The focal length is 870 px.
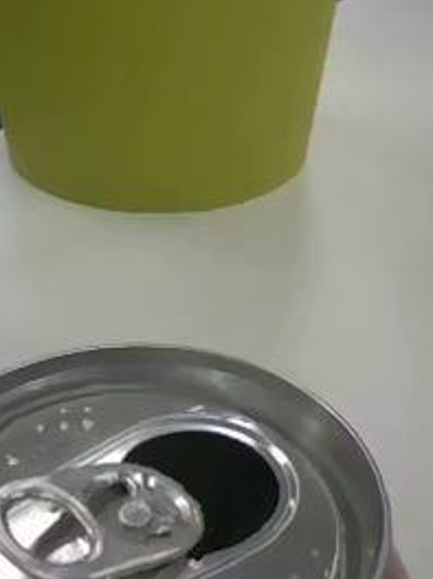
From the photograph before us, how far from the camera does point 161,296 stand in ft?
1.181

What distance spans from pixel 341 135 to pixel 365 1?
28.2 centimetres

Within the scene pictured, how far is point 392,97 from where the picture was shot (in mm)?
563

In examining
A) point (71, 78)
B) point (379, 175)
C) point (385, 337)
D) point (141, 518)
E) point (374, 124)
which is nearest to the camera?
point (141, 518)

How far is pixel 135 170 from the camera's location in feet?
1.337

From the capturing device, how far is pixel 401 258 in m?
0.394

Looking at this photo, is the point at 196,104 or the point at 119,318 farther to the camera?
the point at 196,104

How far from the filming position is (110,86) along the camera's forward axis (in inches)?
15.20

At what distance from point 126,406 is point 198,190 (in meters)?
0.317

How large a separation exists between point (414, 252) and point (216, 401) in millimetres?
306

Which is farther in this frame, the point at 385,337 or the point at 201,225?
the point at 201,225

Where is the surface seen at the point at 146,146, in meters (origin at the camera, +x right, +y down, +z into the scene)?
(-0.032, -0.062, 0.401)

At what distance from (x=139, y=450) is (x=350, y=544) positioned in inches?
1.08

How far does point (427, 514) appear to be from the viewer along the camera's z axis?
0.260 metres

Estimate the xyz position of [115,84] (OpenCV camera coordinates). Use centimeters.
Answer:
(-4.3, -8.6, 38.5)

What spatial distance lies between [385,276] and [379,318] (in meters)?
0.034

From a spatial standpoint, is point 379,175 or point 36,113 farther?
point 379,175

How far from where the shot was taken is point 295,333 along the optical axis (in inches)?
13.39

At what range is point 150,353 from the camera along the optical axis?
112 mm

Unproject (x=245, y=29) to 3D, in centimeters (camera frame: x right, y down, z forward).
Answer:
(1.2, -10.7, 38.4)

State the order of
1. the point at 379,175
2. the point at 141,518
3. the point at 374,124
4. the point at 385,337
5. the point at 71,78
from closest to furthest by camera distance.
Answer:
the point at 141,518 → the point at 385,337 → the point at 71,78 → the point at 379,175 → the point at 374,124

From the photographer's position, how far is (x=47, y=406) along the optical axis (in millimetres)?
106

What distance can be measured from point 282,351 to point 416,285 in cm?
7.9
